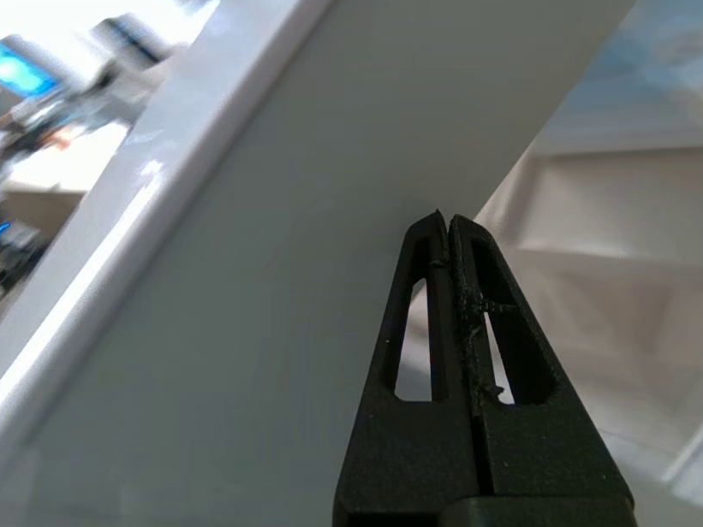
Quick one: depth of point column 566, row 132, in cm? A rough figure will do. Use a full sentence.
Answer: From the viewpoint of this photo, point column 566, row 132 is 57 centimeters away.
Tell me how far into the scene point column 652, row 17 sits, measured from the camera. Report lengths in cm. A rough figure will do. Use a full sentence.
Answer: The distance between the lens and point column 652, row 17 is 54 centimeters.
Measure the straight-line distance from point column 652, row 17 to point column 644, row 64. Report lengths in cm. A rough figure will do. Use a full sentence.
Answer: distance from point column 652, row 17 to point column 644, row 64 is roughly 6 centimeters
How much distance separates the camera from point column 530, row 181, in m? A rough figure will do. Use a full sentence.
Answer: From the viewpoint of this photo, point column 530, row 181 is 0.63 meters away.
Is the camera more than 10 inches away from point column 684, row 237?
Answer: Yes
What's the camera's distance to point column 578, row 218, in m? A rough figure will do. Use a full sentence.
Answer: From the lens, point column 578, row 218 is about 0.57 meters away.
